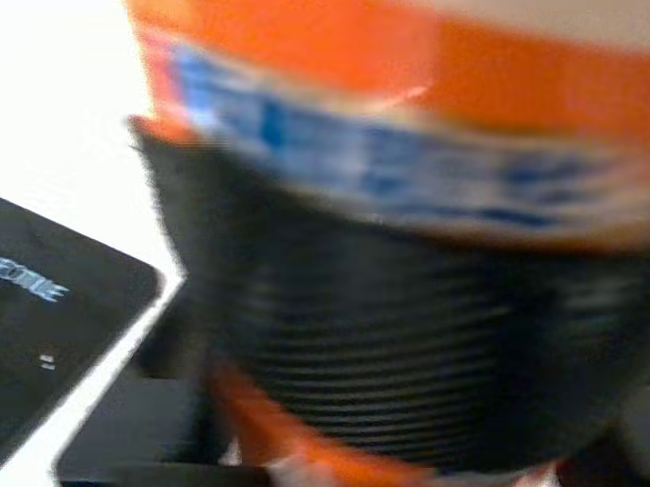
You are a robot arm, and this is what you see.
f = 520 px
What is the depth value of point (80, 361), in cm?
14.9 cm.

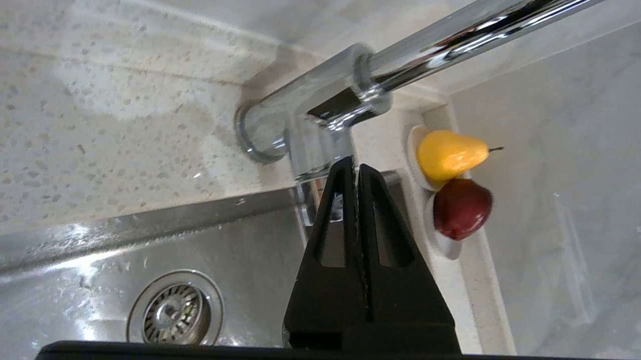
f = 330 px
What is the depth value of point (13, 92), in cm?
15.6 cm.

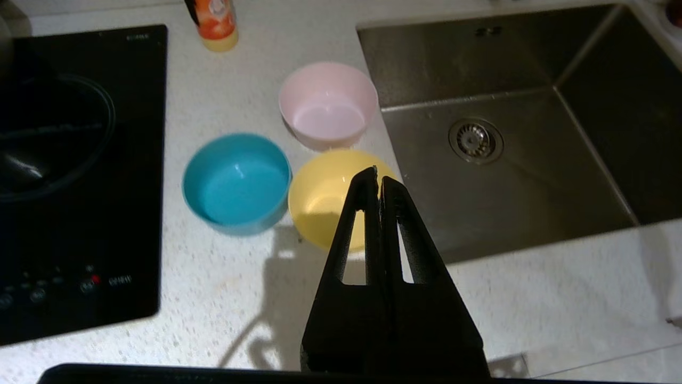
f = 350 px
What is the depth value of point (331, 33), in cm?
54.3 cm.

